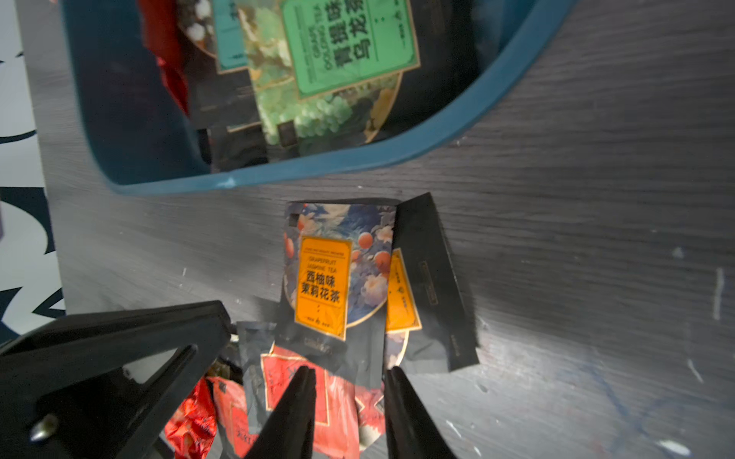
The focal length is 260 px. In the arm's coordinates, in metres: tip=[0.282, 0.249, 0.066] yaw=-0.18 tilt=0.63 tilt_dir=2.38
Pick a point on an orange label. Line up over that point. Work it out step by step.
Orange label: pixel (322, 287)
Where the gripper would land: (400, 329)
Offset right in the image: about -0.044 m
Offset up in the image: about 0.014 m
Image right, in the arm's axes = (cos(yaw), sin(yaw)) = (cos(-0.18), sin(-0.18)) = (0.984, -0.179)
Image up, in the arm's axes = (-sin(yaw), cos(yaw)) = (0.179, 0.984)
Move = offset right * image right + offset up * image up = -0.044 * (0.984, -0.179) + 0.014 * (0.179, 0.984) = (-0.041, 0.022) m
New position = tip + move = (0.282, 0.249) + (-0.041, 0.022) = (0.241, 0.271) m
Distance to move = sqrt((-0.041)^2 + 0.022^2) = 0.047 m
Lined up to begin with (within 0.02 m)? 0.047 >= 0.02, so no
